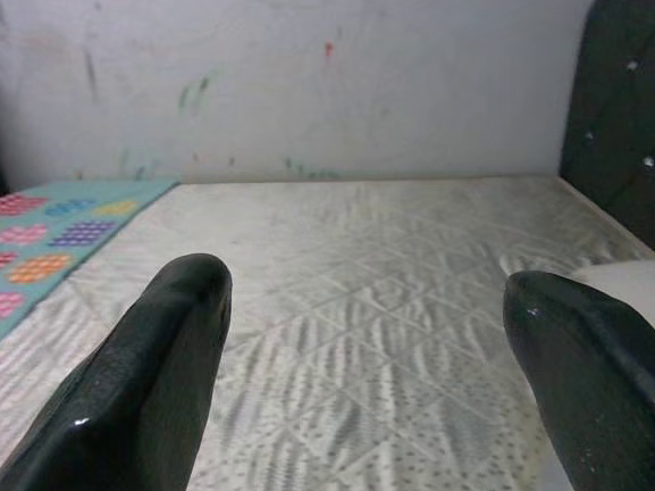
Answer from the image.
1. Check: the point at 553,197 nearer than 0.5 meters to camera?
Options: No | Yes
No
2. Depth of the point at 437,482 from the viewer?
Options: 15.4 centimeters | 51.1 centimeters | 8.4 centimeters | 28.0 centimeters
51.1 centimeters
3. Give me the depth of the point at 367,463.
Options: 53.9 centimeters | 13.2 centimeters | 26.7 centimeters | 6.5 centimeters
53.9 centimeters
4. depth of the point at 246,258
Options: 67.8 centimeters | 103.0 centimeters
103.0 centimeters
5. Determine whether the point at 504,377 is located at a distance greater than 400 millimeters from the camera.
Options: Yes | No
Yes
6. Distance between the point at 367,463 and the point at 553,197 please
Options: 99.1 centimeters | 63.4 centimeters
99.1 centimeters
